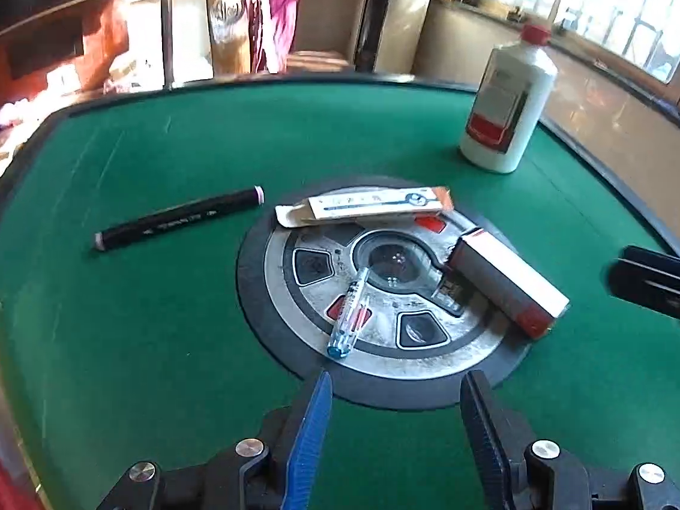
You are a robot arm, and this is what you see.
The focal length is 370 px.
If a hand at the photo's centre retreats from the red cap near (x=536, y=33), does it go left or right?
left
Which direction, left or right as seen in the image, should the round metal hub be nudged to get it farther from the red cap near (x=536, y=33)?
left
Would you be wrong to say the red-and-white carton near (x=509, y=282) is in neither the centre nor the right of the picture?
yes
